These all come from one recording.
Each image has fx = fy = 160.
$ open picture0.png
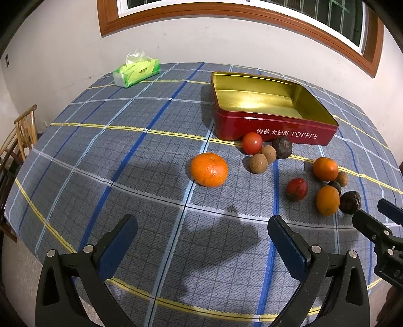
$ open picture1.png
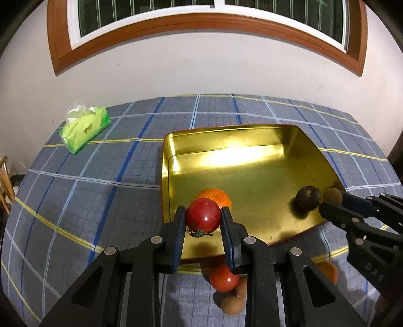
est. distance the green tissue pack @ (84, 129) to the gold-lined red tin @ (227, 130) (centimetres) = 32.3
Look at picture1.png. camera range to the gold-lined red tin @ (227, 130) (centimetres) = 23.8
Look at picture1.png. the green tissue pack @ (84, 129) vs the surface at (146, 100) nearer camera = green tissue pack @ (84, 129)
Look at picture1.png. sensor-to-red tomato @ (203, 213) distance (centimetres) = 10.4
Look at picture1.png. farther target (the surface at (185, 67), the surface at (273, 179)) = surface at (185, 67)
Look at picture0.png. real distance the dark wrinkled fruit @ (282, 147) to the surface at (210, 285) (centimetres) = 19.2
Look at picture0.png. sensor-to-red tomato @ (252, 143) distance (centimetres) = 19.5
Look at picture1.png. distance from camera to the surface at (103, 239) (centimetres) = 16.2
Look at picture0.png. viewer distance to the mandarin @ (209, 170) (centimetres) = 15.9
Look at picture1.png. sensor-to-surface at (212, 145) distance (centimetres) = 25.4
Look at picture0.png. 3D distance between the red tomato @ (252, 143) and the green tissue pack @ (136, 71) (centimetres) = 39.6
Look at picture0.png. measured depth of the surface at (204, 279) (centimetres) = 12.2
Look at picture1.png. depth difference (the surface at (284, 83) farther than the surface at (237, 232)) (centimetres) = 42.0
